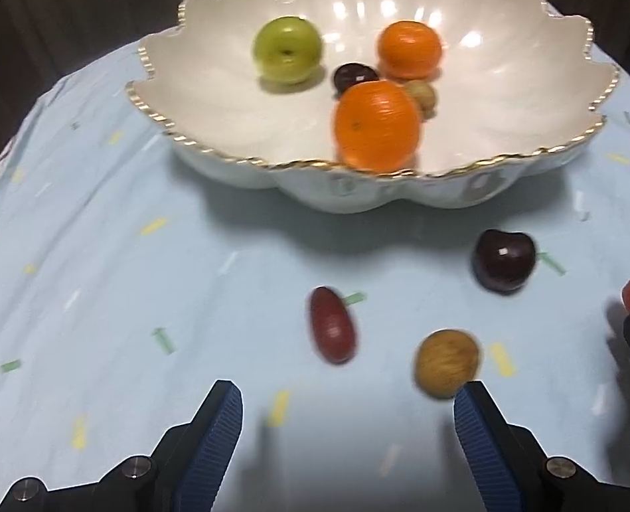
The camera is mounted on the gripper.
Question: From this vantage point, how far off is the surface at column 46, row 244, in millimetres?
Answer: 220

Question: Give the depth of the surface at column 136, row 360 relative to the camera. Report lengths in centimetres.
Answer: 17.6

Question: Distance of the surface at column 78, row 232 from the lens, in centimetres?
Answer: 22.2

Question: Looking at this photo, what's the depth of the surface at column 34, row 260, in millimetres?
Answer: 215

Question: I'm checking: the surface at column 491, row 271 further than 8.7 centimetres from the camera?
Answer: yes

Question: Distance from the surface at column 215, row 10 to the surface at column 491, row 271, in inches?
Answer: 10.5

